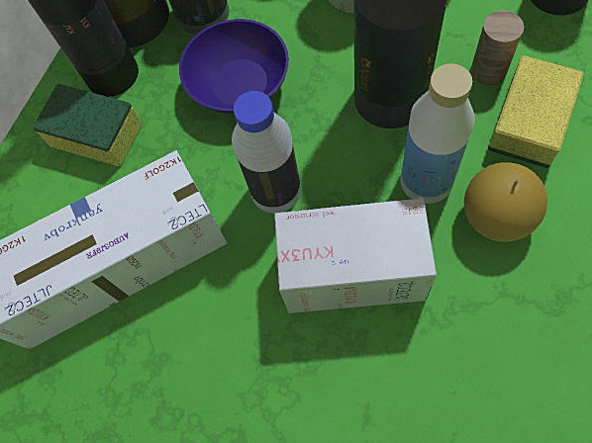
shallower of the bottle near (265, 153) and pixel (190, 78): The bottle near (265, 153)
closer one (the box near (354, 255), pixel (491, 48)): The box near (354, 255)
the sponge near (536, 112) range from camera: 0.567 metres
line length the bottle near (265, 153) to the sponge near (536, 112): 0.268 metres
